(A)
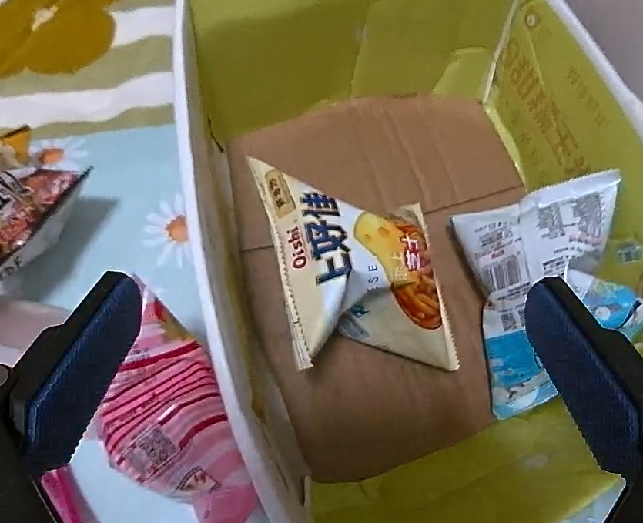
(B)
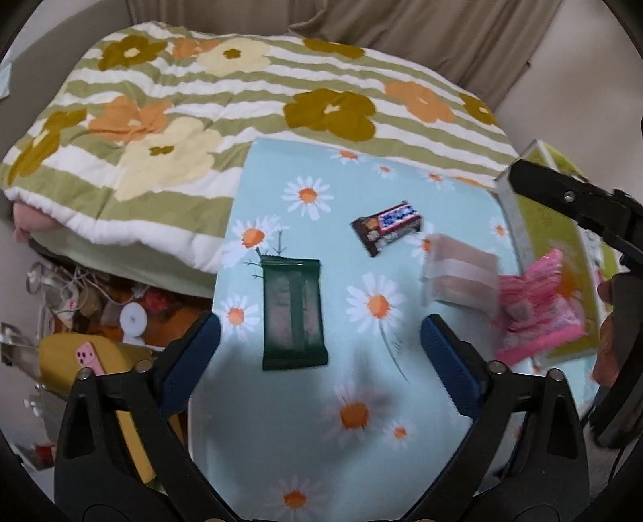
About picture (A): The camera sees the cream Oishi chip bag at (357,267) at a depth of 228 mm.
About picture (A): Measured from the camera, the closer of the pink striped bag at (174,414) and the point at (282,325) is the pink striped bag at (174,414).
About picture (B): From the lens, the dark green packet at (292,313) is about 201 mm away.
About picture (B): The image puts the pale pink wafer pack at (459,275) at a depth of 216 mm.
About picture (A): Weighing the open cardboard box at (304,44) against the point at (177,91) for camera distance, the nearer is the point at (177,91).
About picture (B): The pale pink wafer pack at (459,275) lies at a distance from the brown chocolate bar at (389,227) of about 87 mm.
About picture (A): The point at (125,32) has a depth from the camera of 586 mm.
